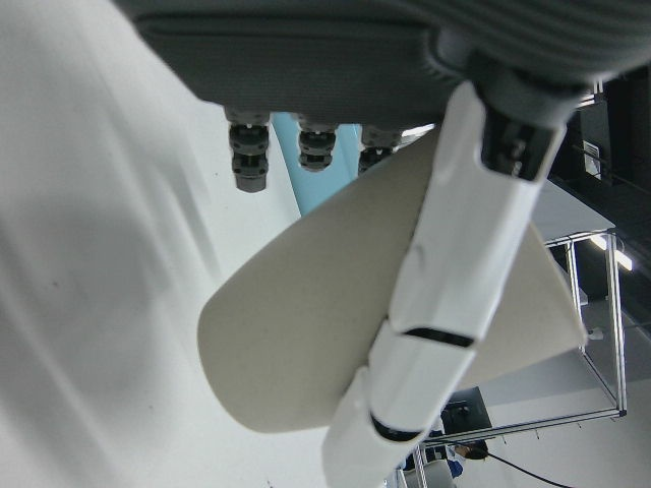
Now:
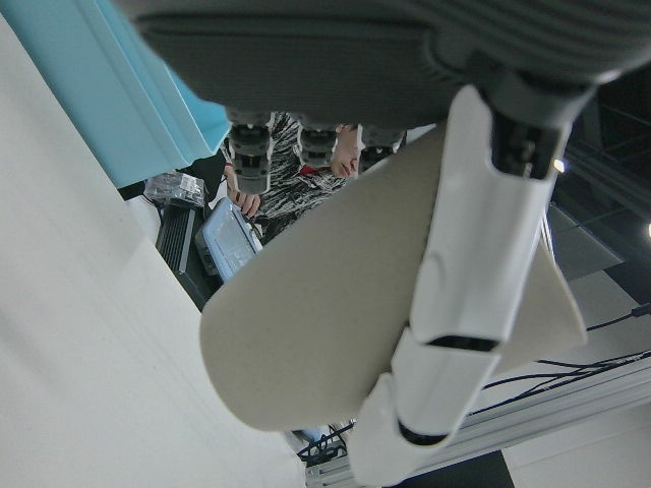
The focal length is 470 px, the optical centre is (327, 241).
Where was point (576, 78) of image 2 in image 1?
on the gripper
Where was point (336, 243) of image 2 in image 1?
moved
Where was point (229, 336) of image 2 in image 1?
moved
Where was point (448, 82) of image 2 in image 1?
on the gripper
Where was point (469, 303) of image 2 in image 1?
moved
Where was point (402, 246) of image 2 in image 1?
moved
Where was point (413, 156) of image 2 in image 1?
on the gripper
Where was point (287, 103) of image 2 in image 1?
on the gripper
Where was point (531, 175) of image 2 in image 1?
on the gripper
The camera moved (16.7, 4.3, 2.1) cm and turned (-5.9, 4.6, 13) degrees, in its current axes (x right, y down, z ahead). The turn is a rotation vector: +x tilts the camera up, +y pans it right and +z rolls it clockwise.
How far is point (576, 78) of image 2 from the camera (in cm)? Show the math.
Match in image 1: it moves with the camera, so can't triangulate
Estimated depth ≈ 6.4 cm
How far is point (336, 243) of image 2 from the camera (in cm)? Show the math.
Match in image 1: it moved, so can't triangulate
Estimated depth ≈ 10.9 cm
